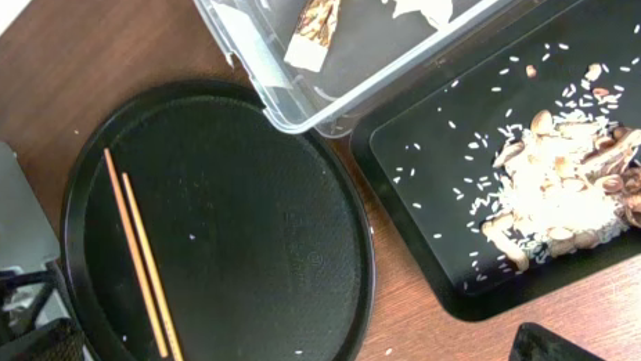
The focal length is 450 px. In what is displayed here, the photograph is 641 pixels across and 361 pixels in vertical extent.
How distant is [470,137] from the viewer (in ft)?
1.253

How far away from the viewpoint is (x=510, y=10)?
1.172 feet

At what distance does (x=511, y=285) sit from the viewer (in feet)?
1.240

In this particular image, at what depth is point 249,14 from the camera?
1.355ft

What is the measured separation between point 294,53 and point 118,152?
0.238 m

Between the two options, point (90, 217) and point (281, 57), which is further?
point (90, 217)

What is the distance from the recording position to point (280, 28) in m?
0.417

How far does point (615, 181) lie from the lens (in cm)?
34.7

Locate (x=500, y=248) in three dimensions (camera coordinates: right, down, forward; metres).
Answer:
(0.149, 0.056, 0.382)

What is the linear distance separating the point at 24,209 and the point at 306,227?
0.351m

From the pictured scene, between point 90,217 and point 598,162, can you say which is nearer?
point 598,162

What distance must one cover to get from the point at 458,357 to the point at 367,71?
26.5 cm

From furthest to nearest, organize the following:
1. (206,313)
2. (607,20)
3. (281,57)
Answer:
(206,313) > (281,57) > (607,20)

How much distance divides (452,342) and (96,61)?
46.9 centimetres

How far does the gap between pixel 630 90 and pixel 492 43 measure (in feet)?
0.346

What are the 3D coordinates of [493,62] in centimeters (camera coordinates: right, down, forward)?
(14.0, -9.5, 37.2)

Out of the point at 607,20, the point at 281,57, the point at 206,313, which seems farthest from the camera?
the point at 206,313

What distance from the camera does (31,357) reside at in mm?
74

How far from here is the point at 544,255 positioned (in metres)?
0.373

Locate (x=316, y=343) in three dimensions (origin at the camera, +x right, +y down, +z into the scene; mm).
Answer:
(-4, 158, 434)

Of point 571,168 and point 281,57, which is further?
point 281,57

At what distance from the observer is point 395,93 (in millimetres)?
390

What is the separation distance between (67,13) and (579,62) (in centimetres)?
51.9
